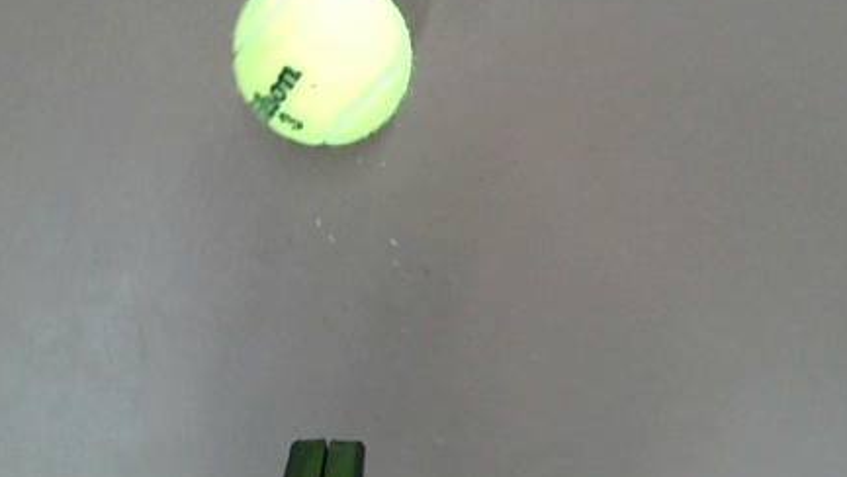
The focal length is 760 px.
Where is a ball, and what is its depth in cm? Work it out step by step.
Pixel: (321, 55)
Opposite edges: (233, 54), (413, 54)
Size in the image = 413 - 233 = 180 px
True size ≈ 6.7 cm
Depth = focal length · true size / size in the image = 760 · 6.7 / 180 = 28.3 cm
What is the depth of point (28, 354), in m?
0.354
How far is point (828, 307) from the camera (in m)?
0.391
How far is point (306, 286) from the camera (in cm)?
35.7
